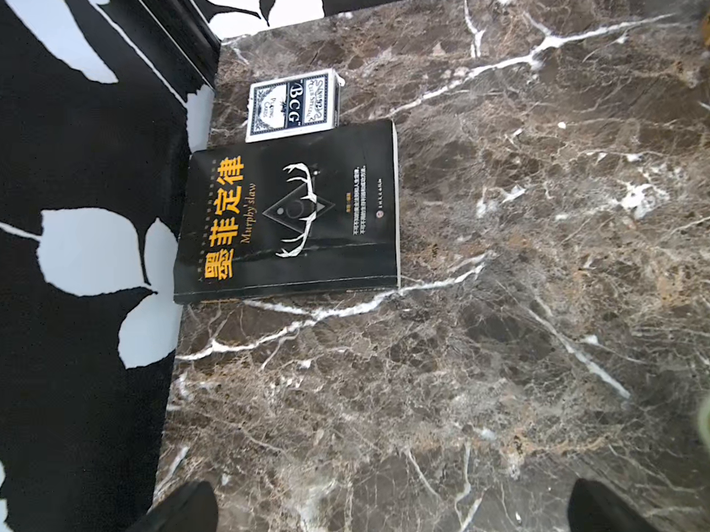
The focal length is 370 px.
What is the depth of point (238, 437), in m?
0.30
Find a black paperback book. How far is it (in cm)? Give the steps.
Location: (290, 216)
Edges: (279, 139), (291, 294)
Size in pixels = √((291 − 279)² + (294 − 139)²) = 155 px
Actual size ≈ 14.5 cm
Depth = focal length × actual size / size in pixels = 370 × 14.5 / 155 = 34.6 cm
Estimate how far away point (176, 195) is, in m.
0.40
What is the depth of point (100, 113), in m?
0.32
